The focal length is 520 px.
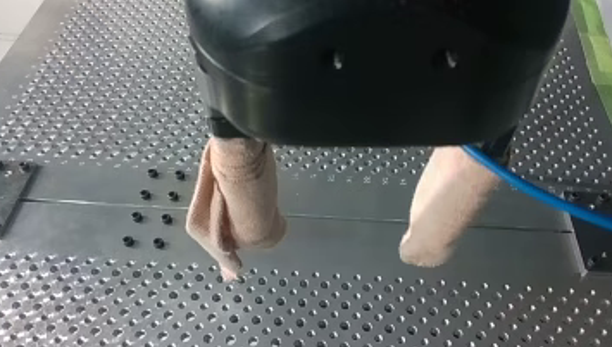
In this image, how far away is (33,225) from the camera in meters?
0.540

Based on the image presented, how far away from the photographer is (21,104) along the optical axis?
66.2 centimetres

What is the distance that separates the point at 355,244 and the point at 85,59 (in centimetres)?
45.8

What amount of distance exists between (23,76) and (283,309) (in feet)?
1.580

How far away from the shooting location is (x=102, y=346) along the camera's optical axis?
45.4 centimetres

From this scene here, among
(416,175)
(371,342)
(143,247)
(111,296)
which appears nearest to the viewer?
(371,342)

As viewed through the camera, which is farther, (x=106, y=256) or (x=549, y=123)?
(x=549, y=123)

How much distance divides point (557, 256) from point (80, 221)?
48.1 cm

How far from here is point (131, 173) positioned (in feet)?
1.920

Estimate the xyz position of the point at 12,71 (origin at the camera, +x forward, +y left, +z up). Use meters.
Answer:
(0.704, 0.384, 0.133)

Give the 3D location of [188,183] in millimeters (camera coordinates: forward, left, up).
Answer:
(575, 128, -11)

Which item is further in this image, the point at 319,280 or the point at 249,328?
the point at 319,280

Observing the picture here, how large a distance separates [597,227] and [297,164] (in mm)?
319

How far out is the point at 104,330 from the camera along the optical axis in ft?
1.519

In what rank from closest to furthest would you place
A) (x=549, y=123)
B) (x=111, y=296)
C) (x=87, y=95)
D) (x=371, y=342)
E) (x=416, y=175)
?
(x=371, y=342)
(x=111, y=296)
(x=416, y=175)
(x=549, y=123)
(x=87, y=95)

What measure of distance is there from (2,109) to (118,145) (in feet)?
0.543

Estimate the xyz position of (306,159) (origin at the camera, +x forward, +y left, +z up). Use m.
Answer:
(0.598, 0.000, 0.016)

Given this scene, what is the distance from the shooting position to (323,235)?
52.7cm

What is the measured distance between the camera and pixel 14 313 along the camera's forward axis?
0.476 meters

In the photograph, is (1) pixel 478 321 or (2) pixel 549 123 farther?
(2) pixel 549 123

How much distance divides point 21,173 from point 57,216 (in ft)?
0.253

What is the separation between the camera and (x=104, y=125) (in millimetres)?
638

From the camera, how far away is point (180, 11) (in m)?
0.799
